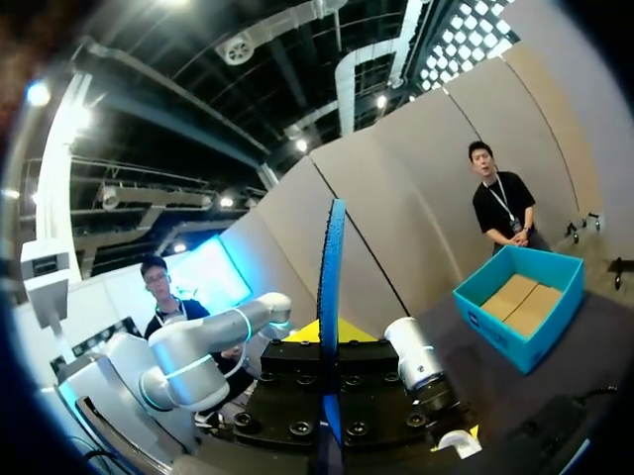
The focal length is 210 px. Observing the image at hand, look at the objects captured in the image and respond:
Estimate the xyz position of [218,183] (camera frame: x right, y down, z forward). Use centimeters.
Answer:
(-323.8, -172.3, 521.0)

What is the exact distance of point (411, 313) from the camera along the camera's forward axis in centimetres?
165.0

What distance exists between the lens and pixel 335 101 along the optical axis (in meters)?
4.646

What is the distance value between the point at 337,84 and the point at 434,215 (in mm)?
4303

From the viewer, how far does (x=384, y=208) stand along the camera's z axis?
1.618 metres

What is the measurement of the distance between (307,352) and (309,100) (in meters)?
5.975

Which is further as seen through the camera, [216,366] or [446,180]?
[446,180]

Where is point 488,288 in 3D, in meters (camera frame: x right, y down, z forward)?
(0.582, 0.166, 0.595)

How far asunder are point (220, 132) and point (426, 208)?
494.7 cm

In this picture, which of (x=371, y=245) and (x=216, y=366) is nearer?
(x=216, y=366)

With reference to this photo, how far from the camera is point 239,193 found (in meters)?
5.724

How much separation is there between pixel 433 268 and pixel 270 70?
4720 mm

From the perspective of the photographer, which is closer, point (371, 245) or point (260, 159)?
point (371, 245)

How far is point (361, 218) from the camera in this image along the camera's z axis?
62.84 inches

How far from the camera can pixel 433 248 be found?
167.2cm

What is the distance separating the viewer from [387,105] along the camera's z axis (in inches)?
186.15

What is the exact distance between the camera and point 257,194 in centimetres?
589.9
